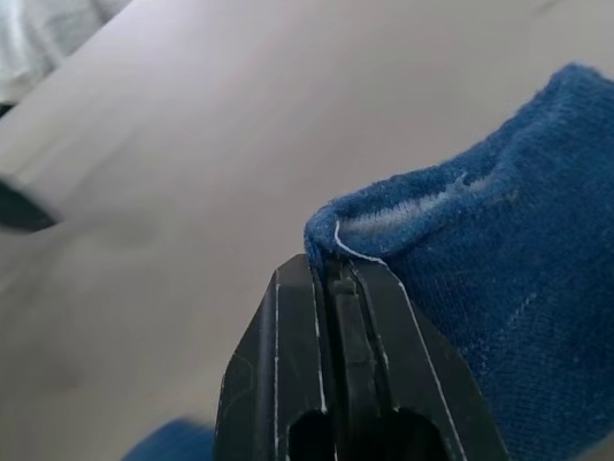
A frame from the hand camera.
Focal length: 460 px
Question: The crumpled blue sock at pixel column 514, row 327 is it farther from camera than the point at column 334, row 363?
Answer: yes

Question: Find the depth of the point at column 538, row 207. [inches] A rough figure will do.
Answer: It's about 4 inches away.

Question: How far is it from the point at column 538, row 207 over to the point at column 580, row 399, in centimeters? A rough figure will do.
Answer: approx 4 centimeters

